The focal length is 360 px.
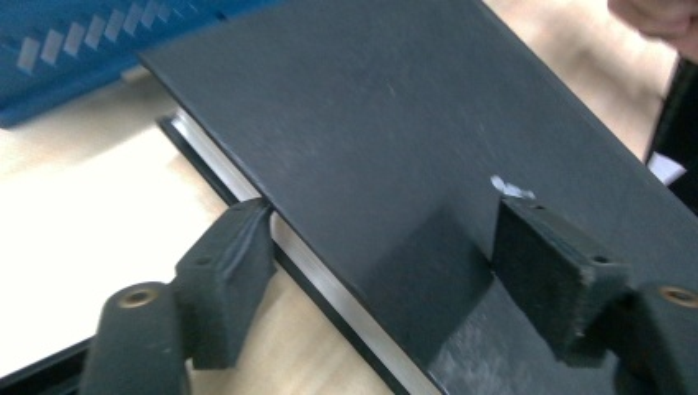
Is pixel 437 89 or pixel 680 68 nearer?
pixel 437 89

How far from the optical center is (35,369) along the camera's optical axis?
9.0 centimetres

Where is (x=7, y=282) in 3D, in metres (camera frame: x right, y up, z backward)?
(-0.092, -0.023, -0.095)

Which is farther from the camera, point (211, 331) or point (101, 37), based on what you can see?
point (101, 37)

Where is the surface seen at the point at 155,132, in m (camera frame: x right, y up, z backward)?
(-0.069, 0.023, -0.126)

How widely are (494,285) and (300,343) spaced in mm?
63

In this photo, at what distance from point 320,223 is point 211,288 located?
0.03 meters

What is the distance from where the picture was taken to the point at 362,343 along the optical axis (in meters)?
0.12

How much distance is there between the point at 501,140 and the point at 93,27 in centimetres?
14.0

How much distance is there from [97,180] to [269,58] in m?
0.07

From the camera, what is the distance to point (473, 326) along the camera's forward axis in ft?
0.29

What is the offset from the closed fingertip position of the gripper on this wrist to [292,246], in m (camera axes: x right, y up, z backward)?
(-0.029, -0.009, -0.005)

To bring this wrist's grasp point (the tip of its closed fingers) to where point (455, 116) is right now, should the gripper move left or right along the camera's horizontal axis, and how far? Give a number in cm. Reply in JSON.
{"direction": "right", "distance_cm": 2.8}

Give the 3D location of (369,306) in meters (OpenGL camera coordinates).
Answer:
(0.005, -0.026, -0.083)

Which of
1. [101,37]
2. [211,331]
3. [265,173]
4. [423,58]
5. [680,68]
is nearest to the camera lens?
[211,331]

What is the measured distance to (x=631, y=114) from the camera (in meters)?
0.25

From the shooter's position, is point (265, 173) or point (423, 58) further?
point (423, 58)

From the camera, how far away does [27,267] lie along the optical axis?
98mm

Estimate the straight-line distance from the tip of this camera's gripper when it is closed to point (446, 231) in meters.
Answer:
0.02

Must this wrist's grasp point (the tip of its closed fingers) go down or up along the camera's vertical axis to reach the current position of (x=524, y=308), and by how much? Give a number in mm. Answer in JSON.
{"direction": "down", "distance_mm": 19}

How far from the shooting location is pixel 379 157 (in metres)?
0.10

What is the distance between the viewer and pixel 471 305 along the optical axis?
9.1cm

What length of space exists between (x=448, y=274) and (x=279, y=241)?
0.176ft

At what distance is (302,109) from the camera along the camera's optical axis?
10.1 centimetres

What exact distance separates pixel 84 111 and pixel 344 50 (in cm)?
9.1

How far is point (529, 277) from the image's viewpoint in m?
0.08

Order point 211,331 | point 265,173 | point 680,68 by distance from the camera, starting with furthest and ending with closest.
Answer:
point 680,68 > point 265,173 > point 211,331
